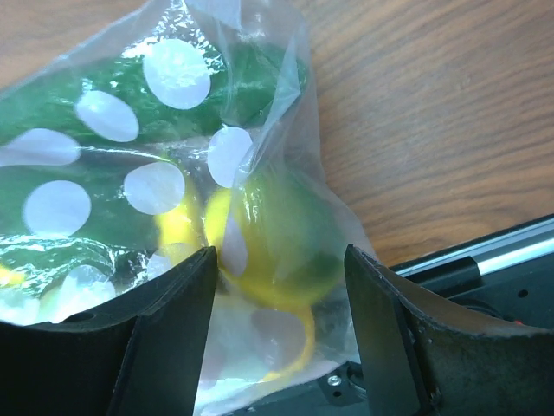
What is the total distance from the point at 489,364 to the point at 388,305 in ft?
0.130

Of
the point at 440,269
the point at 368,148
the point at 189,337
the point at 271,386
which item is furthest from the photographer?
the point at 440,269

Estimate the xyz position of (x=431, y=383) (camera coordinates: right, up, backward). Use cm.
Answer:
(2.9, -3.3, -6.5)

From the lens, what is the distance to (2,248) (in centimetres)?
17.7

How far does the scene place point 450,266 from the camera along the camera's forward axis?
0.222 m

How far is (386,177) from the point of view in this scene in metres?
0.198

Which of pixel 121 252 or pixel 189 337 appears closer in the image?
pixel 189 337

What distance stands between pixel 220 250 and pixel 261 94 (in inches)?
3.14

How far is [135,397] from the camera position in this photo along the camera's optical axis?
70mm

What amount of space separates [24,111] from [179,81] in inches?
3.40

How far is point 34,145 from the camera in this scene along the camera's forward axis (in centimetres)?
18.2

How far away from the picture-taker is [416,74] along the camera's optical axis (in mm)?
176

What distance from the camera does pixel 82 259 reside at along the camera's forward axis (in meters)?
0.180

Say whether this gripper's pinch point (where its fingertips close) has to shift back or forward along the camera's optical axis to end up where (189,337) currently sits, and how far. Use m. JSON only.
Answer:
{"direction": "back", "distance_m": 0.043}

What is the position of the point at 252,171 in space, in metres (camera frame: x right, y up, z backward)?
(-0.014, 0.018, -0.147)

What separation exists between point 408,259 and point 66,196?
205 millimetres

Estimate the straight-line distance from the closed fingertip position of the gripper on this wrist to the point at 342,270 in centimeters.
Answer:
3.4

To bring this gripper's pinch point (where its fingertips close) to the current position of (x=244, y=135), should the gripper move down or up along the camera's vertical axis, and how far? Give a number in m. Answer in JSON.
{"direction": "up", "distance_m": 0.057}

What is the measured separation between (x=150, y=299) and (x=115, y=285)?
0.104m

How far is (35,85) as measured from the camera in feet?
0.583

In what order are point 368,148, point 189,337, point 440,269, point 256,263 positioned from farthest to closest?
point 440,269, point 368,148, point 256,263, point 189,337

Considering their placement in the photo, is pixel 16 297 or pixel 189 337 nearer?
pixel 189 337

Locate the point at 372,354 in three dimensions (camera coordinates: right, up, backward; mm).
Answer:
(28, -44, -106)

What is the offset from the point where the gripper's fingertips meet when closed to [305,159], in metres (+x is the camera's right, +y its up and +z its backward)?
(0.013, 0.047, -0.035)

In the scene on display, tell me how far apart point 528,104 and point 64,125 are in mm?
249

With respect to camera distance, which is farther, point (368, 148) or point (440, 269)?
point (440, 269)

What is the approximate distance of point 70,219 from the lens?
7.11 inches
